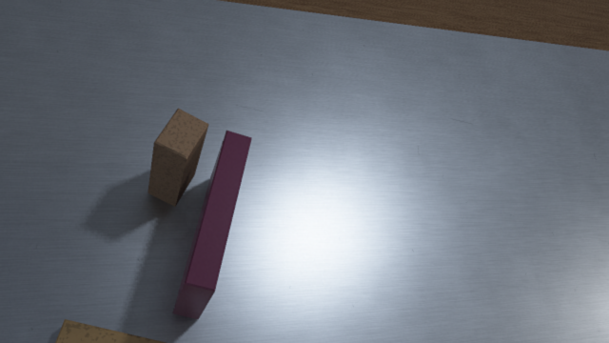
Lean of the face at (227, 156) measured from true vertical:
90°
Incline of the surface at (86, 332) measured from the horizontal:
0°
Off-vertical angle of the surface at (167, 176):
0°
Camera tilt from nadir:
34°
